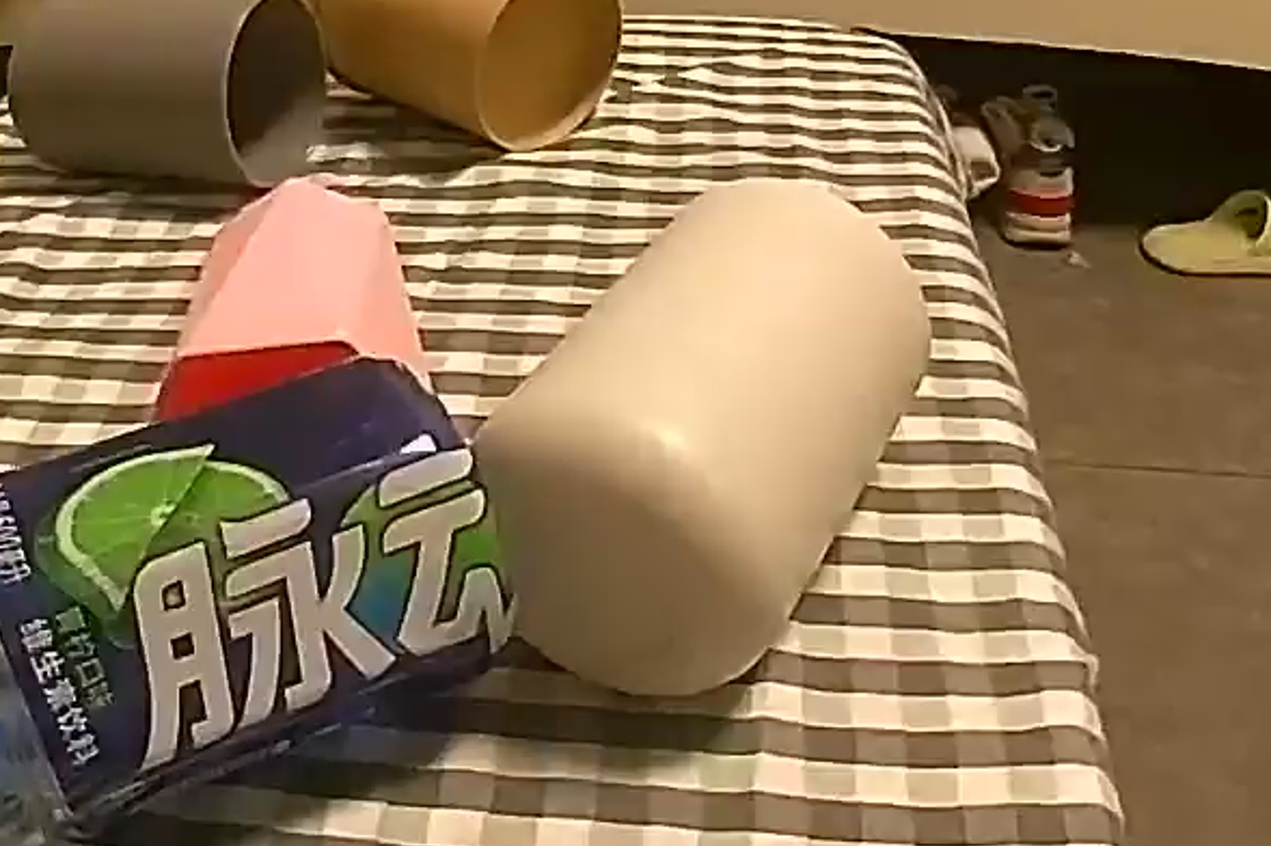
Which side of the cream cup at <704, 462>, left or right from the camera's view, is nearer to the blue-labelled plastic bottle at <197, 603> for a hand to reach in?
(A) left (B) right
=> (A)
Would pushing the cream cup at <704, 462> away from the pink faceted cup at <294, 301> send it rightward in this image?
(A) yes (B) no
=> (A)
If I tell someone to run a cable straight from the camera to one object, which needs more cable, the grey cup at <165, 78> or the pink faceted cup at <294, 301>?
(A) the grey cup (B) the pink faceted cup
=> (A)
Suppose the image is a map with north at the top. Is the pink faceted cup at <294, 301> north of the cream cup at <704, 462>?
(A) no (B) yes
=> (B)
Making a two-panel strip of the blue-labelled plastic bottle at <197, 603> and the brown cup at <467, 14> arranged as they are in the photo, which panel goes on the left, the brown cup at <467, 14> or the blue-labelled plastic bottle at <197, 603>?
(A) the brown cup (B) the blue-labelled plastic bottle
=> (B)
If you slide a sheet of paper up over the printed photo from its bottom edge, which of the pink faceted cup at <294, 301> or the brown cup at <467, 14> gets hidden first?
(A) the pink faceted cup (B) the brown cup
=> (A)
